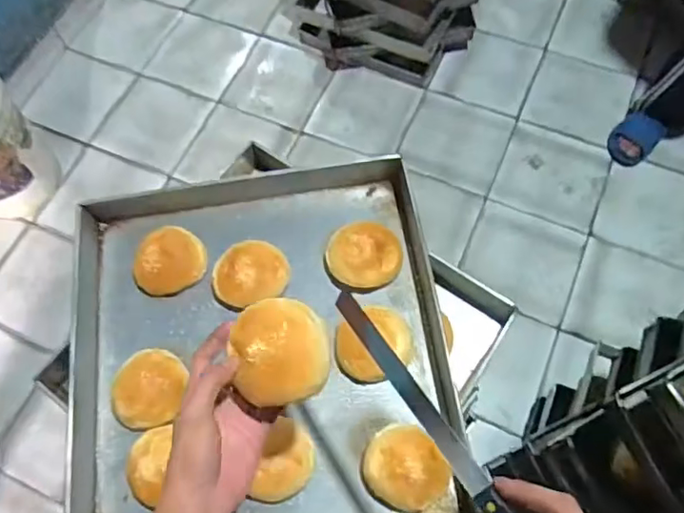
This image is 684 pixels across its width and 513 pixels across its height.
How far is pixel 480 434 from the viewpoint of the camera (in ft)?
4.800

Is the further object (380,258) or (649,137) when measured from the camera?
(649,137)

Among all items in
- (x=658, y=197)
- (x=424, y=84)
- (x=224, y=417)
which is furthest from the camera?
(x=424, y=84)

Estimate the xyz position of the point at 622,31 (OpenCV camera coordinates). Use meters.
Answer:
(0.982, -0.785, 2.032)

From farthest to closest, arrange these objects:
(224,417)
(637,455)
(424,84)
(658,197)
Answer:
(424,84)
(658,197)
(637,455)
(224,417)

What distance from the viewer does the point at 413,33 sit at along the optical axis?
72.41 inches

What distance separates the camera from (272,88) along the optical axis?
1.991m

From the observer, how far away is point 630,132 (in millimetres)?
1853

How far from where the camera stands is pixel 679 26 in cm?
189.5

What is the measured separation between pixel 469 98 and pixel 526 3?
0.554 m

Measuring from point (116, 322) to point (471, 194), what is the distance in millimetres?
1217

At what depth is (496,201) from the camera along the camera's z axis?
175.0cm

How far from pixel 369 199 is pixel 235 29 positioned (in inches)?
63.74

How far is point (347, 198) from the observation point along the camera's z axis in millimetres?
838

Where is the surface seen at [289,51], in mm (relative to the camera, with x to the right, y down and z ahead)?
(-188, -728, 2059)

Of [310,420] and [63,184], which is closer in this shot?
[310,420]

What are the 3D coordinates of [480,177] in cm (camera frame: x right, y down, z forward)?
(43.1, -24.4, 180.3)

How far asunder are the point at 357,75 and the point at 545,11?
0.786 meters

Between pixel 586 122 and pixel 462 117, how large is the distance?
0.399m

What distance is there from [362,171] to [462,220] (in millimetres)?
960

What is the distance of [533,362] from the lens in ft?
5.046

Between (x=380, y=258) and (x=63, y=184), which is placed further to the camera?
(x=63, y=184)

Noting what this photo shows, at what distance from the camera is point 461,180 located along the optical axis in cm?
178.3
